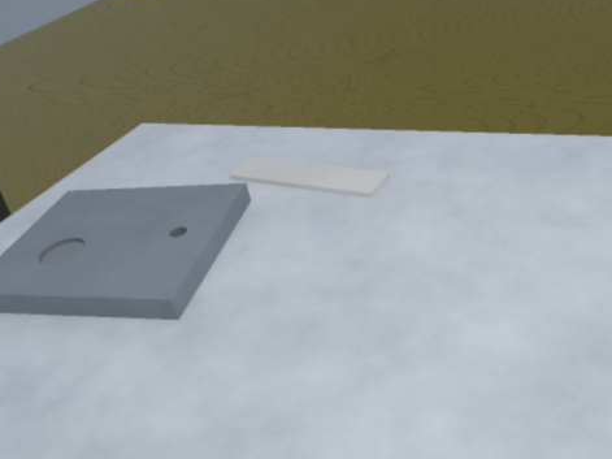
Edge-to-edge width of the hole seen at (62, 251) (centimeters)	4 cm
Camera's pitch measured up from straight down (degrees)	59°
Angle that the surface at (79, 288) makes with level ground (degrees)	0°
